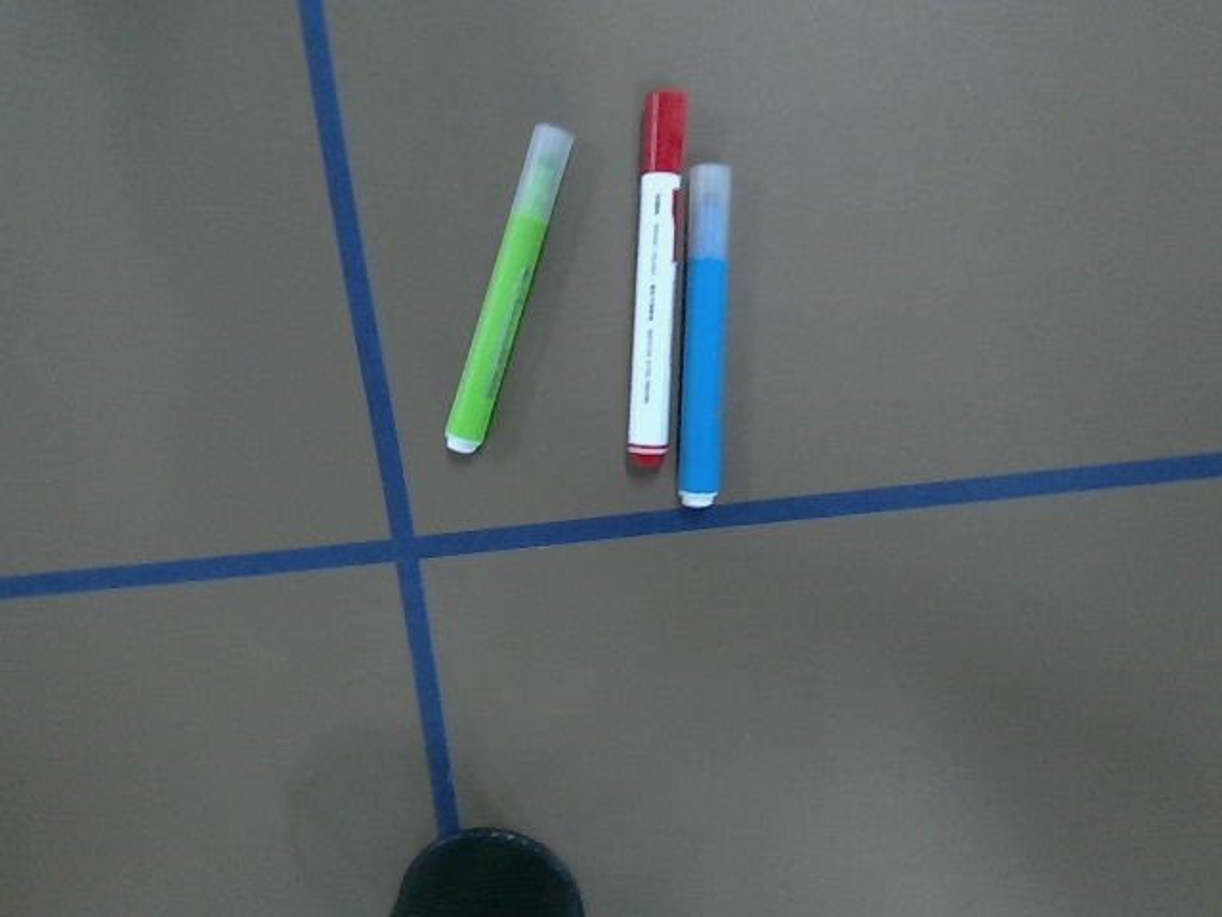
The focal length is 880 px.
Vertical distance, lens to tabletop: 364 millimeters
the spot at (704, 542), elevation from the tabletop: 0 millimeters
